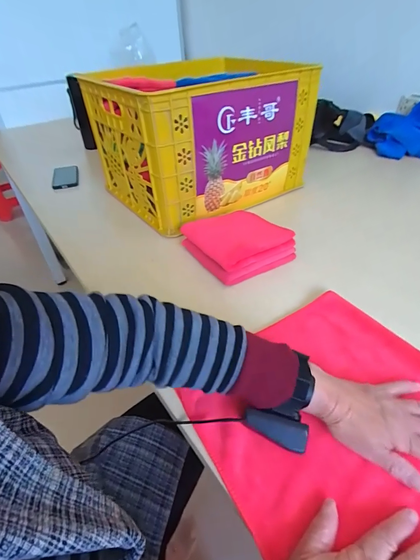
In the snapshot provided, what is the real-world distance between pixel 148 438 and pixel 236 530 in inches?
28.88

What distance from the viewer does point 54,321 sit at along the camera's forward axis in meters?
0.25

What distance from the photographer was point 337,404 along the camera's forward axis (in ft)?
1.08

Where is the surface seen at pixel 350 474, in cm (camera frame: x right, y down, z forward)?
(14.4, 19.9, 32.4)

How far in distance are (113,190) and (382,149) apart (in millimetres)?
975

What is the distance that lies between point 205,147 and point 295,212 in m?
0.78

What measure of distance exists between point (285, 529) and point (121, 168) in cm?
78.7

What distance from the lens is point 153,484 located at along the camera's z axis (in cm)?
47.8

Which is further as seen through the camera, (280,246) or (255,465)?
(280,246)

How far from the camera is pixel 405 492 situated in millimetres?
307

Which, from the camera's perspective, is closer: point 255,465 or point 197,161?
point 255,465

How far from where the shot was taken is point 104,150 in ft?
2.82

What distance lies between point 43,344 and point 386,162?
1.30m

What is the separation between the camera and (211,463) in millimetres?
342

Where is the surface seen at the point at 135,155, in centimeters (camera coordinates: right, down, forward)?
(-16.5, -27.5, 69.8)

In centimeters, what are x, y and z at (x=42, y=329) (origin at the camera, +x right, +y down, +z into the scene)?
(-12.5, 3.7, 23.6)

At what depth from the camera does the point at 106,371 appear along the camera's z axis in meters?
0.27

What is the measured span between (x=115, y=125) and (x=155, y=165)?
0.18 m

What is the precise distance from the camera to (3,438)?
0.19 meters

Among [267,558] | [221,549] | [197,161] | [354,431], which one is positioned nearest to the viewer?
[267,558]

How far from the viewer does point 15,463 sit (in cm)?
19.0

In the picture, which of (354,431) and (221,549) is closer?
(354,431)

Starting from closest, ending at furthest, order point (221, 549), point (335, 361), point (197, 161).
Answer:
point (335, 361) < point (197, 161) < point (221, 549)
